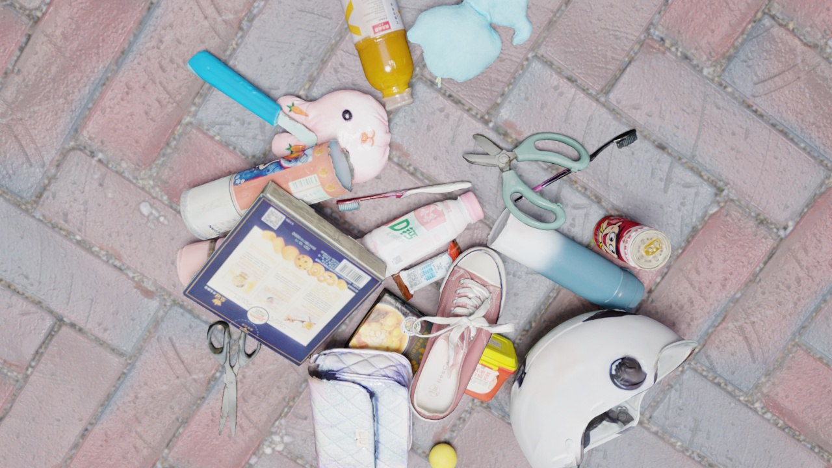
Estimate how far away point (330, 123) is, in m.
0.755
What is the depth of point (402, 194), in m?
0.805
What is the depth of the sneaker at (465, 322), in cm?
74.2
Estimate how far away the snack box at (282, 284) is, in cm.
74.2
